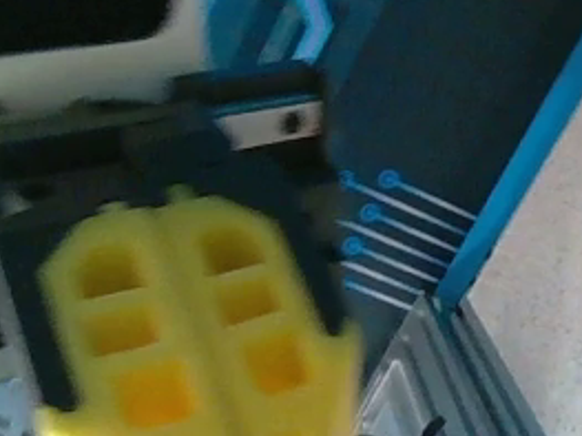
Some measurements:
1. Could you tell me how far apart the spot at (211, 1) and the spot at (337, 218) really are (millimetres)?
560
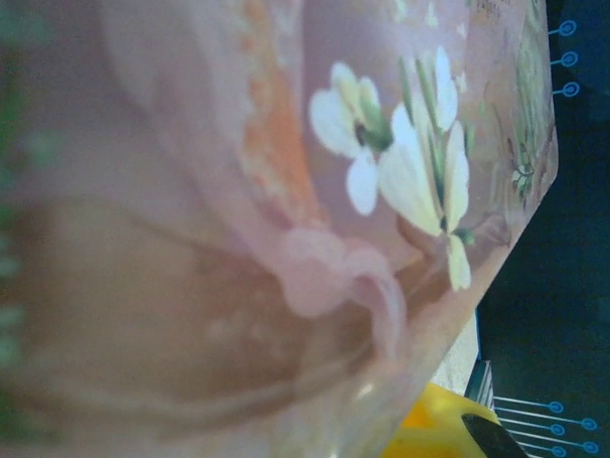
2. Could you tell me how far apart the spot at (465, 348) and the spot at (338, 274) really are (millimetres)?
499
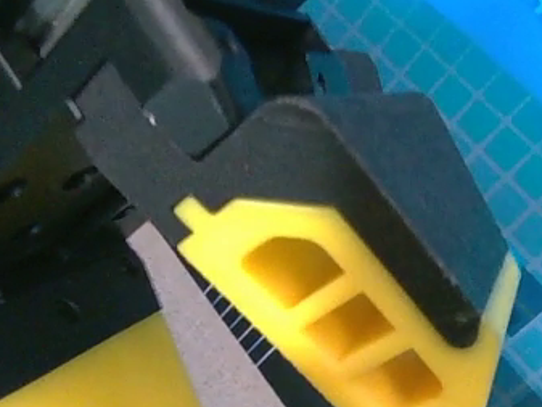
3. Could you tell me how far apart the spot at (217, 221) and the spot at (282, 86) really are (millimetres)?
27
